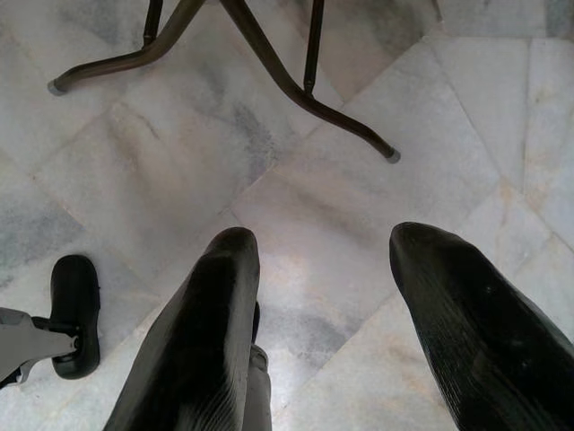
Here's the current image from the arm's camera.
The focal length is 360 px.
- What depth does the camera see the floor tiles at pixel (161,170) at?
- The floor tiles at pixel (161,170) appears at a camera distance of 0.658 metres.
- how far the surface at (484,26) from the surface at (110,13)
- Taking depth into account, the surface at (484,26) and the surface at (110,13) are 0.779 metres apart.
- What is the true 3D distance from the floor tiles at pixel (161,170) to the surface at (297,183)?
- Measured point to point, the floor tiles at pixel (161,170) and the surface at (297,183) are 0.248 metres apart.
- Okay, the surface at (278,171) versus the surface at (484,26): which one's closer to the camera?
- Measured from the camera, the closer of the surface at (278,171) and the surface at (484,26) is the surface at (278,171).
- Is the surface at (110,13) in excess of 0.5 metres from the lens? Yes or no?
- Yes.
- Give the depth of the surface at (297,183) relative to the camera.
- The surface at (297,183) sits 0.683 metres from the camera.
